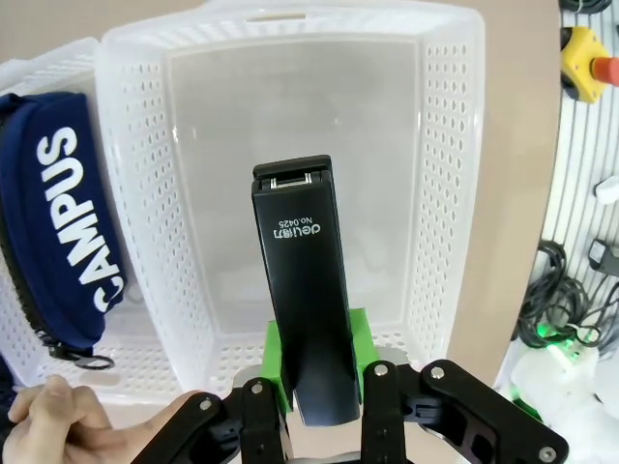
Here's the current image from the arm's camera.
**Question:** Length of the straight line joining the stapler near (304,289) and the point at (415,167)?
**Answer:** Looks like 18.1 centimetres.

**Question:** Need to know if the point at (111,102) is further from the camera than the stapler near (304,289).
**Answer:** yep

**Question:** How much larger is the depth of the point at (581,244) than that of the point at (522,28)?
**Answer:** Estimated 25.6 centimetres.

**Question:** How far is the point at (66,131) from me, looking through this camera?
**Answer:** 19.7 centimetres, roughly.

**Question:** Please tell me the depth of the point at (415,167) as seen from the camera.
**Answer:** It's about 26.4 centimetres away.

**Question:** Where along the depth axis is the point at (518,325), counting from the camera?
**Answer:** Close to 50.5 centimetres.

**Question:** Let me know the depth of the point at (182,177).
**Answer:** The depth is 25.7 centimetres.

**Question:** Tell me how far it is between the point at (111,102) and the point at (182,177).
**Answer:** Close to 9.9 centimetres.

